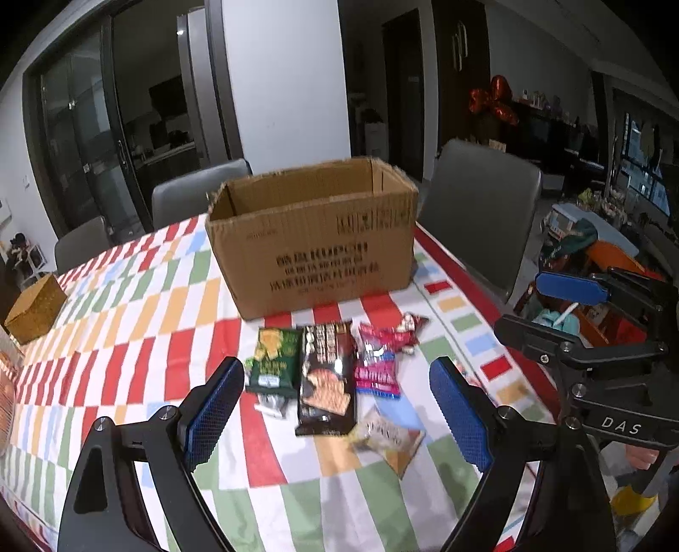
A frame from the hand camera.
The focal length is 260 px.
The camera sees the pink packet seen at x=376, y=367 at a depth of 25 cm.
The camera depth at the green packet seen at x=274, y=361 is 25 cm.
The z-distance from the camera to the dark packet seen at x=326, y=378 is 24 cm.
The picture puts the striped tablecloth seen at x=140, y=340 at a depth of 32 cm.
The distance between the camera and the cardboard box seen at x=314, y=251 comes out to 28 cm.
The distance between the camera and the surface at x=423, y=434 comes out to 21 cm.
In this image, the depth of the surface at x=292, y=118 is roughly 114 cm.
